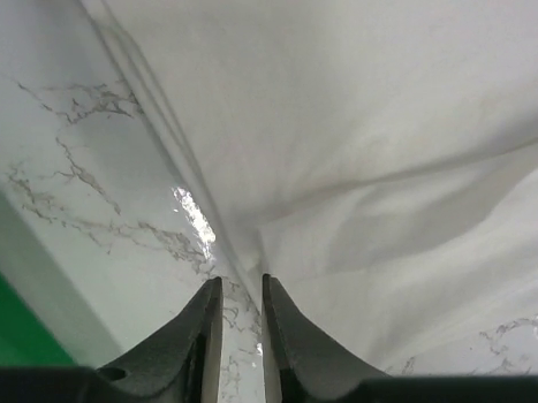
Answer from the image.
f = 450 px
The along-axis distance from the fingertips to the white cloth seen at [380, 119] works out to 7.0 cm.
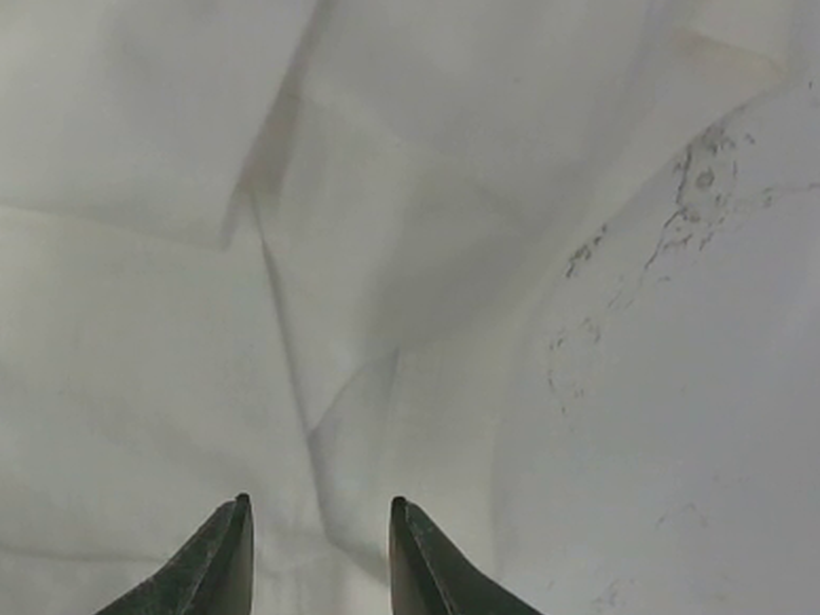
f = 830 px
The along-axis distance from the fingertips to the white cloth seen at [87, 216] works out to 4.9 cm.
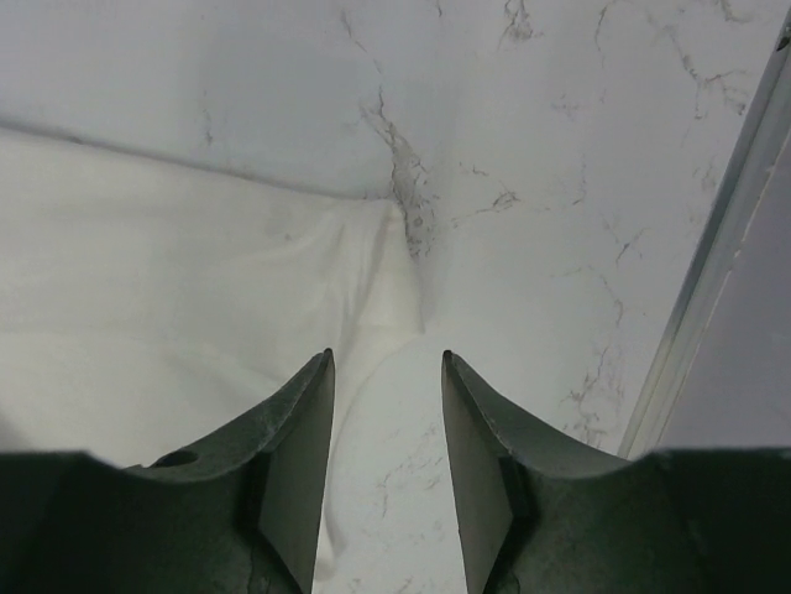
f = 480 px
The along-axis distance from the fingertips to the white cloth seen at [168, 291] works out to 6.0 cm.
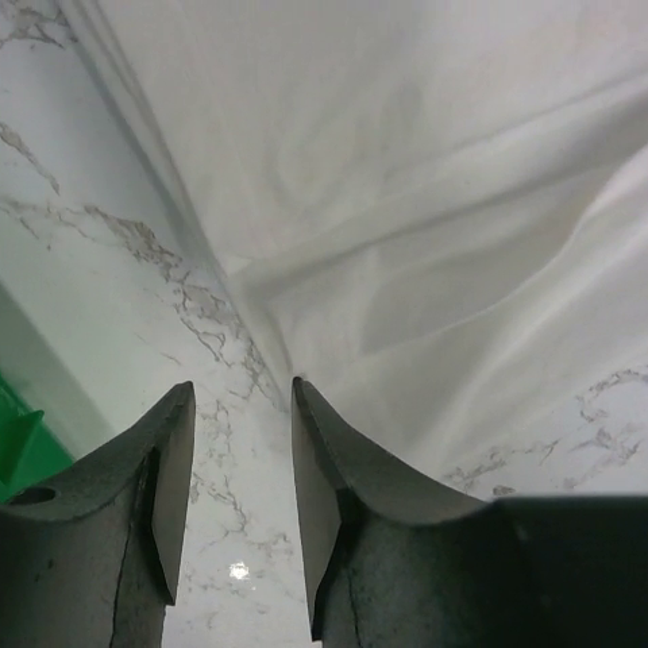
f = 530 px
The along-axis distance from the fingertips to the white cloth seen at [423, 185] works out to 5.9 cm.
